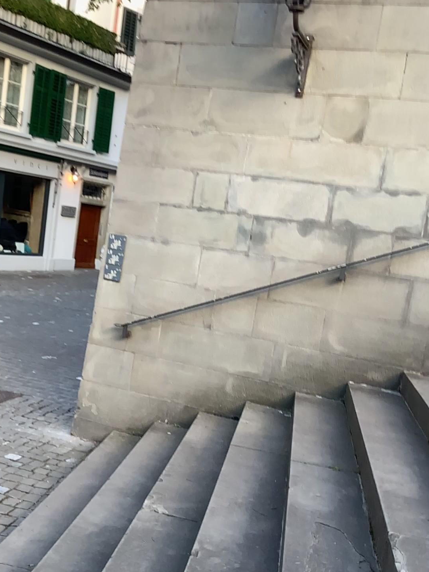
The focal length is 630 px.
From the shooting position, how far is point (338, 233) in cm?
432

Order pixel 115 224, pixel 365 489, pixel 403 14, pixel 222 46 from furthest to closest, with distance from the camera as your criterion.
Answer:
pixel 115 224 > pixel 222 46 > pixel 403 14 > pixel 365 489

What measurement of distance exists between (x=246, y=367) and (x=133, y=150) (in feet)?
6.02

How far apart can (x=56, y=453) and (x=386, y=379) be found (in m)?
2.33

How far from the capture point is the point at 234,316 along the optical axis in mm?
4558

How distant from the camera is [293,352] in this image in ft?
14.5

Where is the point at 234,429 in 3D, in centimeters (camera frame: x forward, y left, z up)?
(404, -13, -91)

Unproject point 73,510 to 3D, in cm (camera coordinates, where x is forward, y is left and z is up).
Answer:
(337, 75, -120)

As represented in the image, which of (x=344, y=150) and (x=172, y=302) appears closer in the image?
(x=344, y=150)

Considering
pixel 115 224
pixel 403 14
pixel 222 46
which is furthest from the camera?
pixel 115 224

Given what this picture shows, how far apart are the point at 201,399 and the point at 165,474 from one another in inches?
48.5

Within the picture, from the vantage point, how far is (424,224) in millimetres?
4138

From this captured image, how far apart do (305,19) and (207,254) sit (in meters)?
1.76

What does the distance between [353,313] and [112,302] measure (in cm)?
181

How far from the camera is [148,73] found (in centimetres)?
473

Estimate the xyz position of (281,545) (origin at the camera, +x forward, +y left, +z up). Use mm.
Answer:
(2242, -237, -916)

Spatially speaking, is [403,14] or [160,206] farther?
[160,206]

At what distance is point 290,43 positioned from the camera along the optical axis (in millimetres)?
4369

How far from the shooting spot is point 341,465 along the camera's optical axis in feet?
10.1

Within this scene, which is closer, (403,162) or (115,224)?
(403,162)

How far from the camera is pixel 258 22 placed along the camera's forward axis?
4.46m

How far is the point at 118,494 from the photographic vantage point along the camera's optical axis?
3344mm

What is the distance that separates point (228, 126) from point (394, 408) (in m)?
2.25
